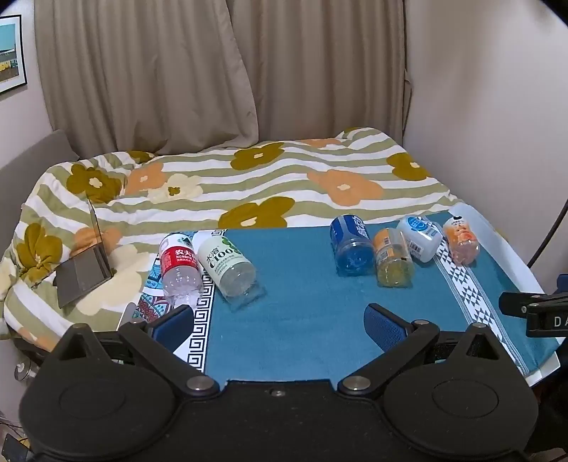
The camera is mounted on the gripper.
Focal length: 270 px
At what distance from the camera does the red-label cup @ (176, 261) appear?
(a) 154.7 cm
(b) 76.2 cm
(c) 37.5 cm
(c)

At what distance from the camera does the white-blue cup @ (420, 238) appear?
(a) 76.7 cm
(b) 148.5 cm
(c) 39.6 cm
(c)

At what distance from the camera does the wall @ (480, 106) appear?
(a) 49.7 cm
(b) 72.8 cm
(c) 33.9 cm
(b)

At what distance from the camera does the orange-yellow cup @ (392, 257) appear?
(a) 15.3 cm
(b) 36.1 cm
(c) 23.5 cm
(b)

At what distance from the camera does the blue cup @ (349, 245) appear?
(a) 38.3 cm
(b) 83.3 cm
(a)

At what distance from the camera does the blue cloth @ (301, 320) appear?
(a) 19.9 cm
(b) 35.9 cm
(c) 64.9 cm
(b)

